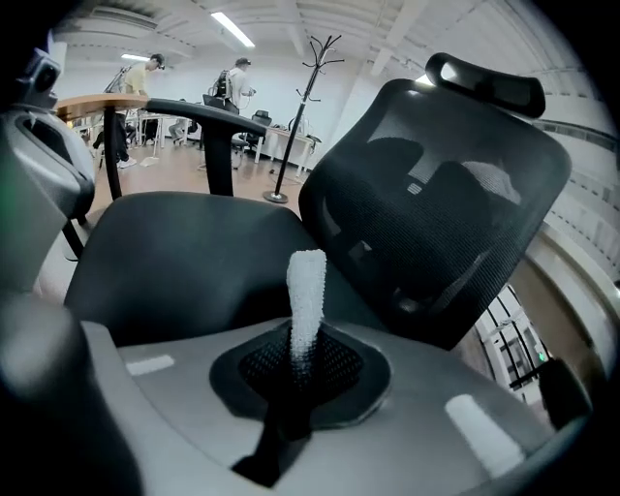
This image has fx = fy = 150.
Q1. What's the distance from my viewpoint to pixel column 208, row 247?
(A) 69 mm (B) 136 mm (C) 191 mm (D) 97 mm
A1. (C) 191 mm

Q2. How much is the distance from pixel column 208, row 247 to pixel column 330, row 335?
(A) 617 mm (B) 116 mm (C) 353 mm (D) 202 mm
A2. (D) 202 mm

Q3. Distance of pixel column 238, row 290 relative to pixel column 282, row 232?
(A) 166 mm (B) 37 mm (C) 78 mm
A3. (A) 166 mm

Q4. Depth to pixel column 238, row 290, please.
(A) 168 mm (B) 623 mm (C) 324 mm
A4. (A) 168 mm

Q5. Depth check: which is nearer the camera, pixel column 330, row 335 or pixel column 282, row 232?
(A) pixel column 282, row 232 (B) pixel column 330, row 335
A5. (B) pixel column 330, row 335

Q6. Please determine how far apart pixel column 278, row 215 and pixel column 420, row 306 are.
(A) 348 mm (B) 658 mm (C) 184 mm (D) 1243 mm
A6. (A) 348 mm

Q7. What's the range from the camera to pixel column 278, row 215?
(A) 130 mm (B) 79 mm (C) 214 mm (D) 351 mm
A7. (D) 351 mm

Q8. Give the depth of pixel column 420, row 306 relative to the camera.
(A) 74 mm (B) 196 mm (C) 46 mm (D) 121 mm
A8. (B) 196 mm

